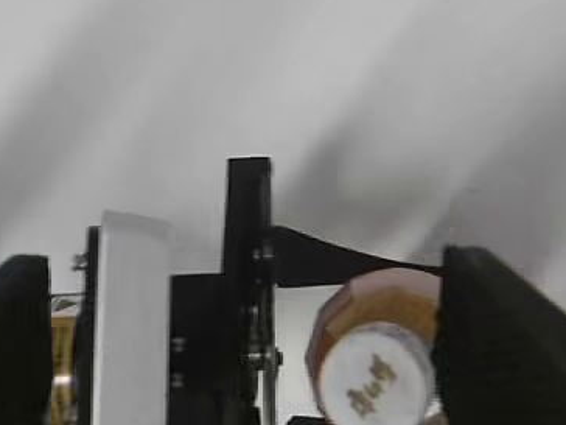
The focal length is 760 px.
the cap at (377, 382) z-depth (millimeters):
205
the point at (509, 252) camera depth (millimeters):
414
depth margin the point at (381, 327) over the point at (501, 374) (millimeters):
114
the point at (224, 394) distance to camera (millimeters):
280
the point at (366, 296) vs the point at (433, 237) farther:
point at (433, 237)
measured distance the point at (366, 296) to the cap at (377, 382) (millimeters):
53
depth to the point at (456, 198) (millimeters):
424
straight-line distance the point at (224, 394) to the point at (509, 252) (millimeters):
200
